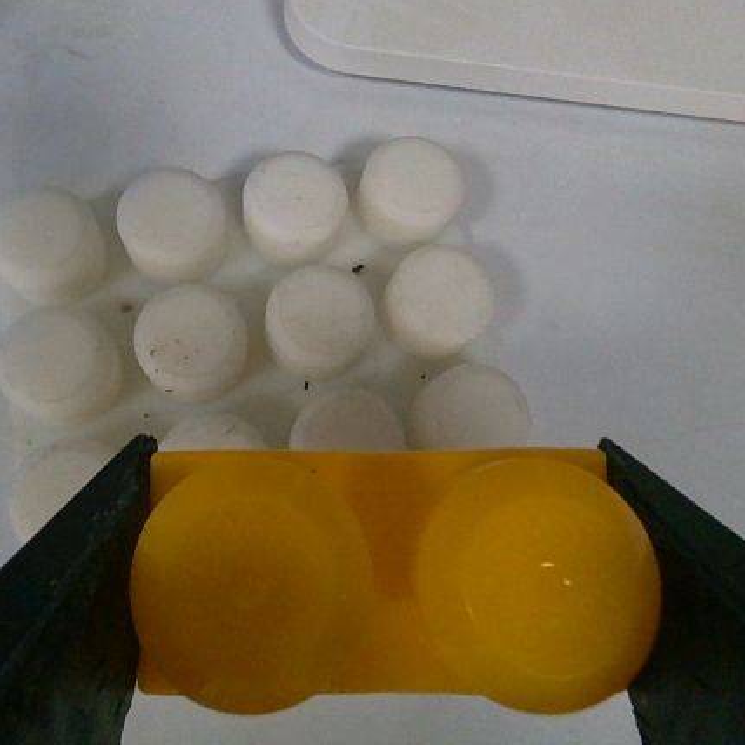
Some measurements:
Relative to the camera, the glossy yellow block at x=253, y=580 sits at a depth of 7 centimeters.
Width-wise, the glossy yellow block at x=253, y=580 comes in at 3 centimeters.
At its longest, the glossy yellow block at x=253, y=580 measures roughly 6 centimeters.
